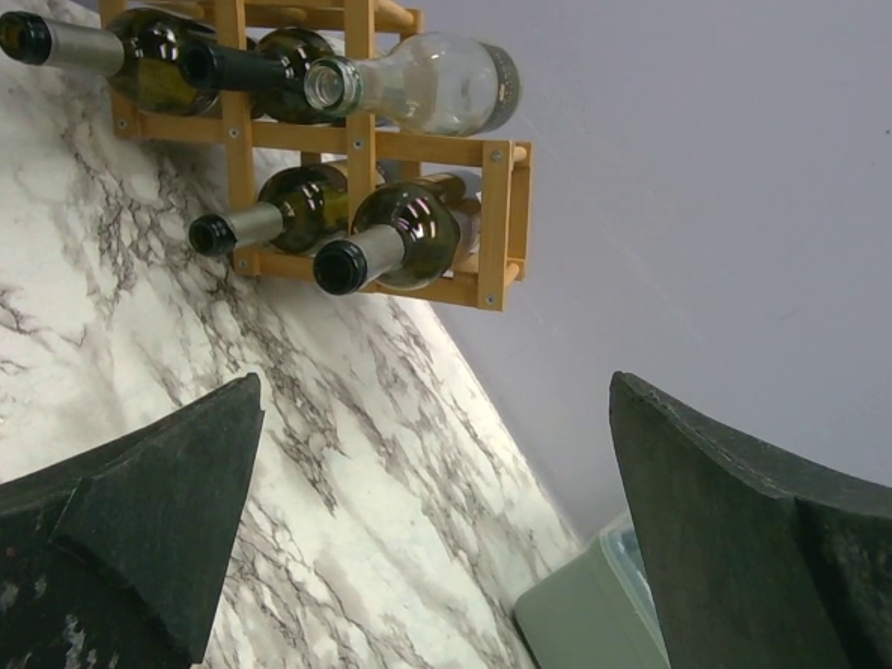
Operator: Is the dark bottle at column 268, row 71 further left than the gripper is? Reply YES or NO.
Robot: YES
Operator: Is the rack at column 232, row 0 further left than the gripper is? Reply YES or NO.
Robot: YES
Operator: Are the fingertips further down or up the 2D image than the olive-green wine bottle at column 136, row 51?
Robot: down
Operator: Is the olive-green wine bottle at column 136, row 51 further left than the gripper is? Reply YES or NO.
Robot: YES
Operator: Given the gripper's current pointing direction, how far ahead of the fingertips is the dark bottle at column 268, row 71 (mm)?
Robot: 309 millimetres
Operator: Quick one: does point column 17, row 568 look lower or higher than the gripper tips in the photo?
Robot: lower
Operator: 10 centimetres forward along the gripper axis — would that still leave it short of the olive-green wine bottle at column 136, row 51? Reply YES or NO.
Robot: YES
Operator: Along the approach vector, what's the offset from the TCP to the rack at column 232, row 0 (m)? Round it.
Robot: 0.37 metres
